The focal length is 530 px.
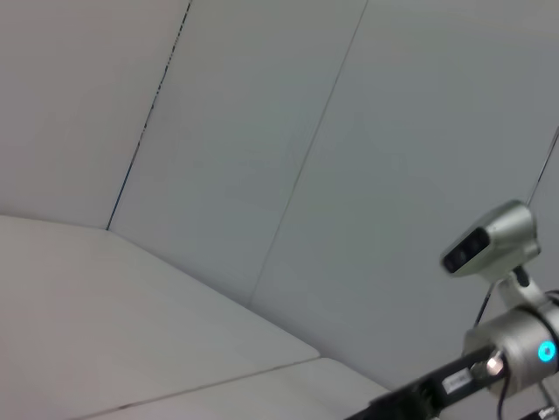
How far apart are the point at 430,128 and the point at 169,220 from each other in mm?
551

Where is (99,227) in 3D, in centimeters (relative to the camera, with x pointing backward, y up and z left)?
(-115.6, -3.2, 37.7)

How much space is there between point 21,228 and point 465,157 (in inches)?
29.68

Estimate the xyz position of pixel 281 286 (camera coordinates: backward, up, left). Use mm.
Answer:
(-981, -135, -15)

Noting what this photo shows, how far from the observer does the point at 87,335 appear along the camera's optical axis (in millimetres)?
617

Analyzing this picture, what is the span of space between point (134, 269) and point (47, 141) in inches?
11.47

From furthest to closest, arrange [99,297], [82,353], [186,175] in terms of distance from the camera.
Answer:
[186,175], [99,297], [82,353]

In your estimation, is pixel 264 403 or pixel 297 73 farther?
pixel 297 73

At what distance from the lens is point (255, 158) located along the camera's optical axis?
3.411 ft

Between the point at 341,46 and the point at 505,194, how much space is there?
0.395 meters

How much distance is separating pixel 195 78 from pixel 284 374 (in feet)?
2.176

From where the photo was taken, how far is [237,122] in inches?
42.09

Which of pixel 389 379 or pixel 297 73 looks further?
pixel 297 73

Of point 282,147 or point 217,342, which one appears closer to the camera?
point 217,342

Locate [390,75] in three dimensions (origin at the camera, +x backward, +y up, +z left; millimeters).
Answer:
(-935, 240, -205)

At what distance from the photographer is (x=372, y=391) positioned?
2.706ft

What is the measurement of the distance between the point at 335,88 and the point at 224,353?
52.1cm

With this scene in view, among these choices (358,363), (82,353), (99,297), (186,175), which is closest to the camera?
(82,353)

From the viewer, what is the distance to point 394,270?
88.9 centimetres

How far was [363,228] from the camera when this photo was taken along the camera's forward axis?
36.29 inches

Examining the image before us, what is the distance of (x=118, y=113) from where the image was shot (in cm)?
110.1

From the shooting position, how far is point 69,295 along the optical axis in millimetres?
717

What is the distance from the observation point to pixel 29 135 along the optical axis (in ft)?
3.160
